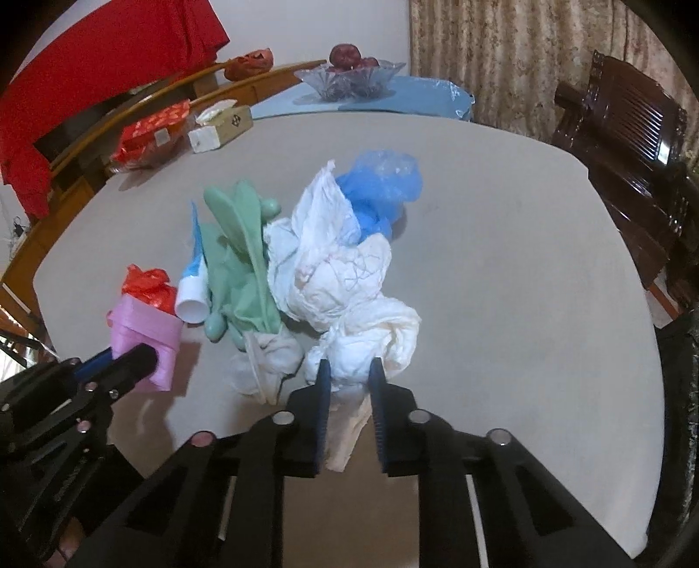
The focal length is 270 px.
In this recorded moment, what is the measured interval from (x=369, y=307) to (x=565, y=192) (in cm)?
32.7

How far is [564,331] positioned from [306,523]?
8.06 inches

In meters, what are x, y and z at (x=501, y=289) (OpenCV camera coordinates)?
(0.110, -0.006, 0.173)

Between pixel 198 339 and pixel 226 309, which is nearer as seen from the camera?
pixel 226 309

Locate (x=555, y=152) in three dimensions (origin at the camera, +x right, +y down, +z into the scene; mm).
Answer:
(360, -254, 315)

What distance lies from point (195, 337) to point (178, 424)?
67 mm

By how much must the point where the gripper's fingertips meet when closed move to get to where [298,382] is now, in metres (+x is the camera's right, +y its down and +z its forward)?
(-0.032, 0.014, 0.021)

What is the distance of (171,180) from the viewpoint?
1.244 feet

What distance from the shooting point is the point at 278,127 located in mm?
437

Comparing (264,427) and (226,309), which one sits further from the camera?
(226,309)

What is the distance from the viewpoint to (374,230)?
0.570 feet

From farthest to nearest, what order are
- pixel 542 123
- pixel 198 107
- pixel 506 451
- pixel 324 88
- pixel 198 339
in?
pixel 542 123 > pixel 198 107 > pixel 324 88 > pixel 198 339 > pixel 506 451

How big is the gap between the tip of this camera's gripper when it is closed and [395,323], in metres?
0.032

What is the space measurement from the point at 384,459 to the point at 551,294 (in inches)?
7.19

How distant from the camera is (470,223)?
216mm

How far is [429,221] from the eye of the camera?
221 millimetres

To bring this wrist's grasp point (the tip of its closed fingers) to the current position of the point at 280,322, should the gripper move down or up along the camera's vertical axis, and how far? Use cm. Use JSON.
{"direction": "up", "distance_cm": 2.2}

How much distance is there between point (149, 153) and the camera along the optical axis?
382mm

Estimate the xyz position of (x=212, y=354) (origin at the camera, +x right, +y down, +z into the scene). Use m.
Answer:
(-0.096, 0.040, 0.168)

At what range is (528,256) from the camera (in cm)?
18.9

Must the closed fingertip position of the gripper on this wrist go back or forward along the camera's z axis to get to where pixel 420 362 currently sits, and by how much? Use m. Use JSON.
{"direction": "forward", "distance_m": 0.022}

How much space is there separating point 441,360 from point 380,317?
53mm

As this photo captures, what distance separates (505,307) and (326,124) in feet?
1.397

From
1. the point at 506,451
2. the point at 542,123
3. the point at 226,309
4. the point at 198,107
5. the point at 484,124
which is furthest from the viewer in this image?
the point at 484,124

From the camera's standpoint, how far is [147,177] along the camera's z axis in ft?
1.436

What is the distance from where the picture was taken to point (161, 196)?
345mm

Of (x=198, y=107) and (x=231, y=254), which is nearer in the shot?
(x=231, y=254)
